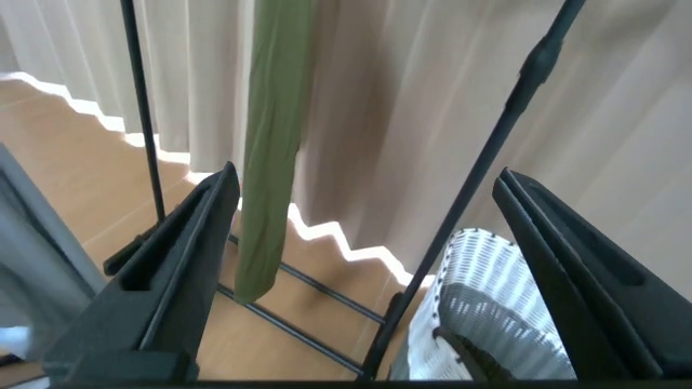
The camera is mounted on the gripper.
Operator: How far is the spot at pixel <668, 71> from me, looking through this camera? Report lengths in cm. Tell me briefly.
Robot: The z-distance from the camera to the spot at pixel <668, 71> is 58.2cm.
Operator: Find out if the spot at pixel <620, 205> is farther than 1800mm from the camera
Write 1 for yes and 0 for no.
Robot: 0
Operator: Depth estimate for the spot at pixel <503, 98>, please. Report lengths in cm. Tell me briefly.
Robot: The camera is separated from the spot at pixel <503, 98> by 71.1cm.
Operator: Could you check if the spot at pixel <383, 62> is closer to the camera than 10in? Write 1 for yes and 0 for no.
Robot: 0
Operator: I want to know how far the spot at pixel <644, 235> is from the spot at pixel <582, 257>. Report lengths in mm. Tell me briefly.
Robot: distance from the spot at pixel <644, 235> to the spot at pixel <582, 257> is roughly 911mm
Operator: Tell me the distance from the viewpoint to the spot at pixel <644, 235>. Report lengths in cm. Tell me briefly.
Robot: Looking through the camera, the spot at pixel <644, 235> is about 80.3cm away.
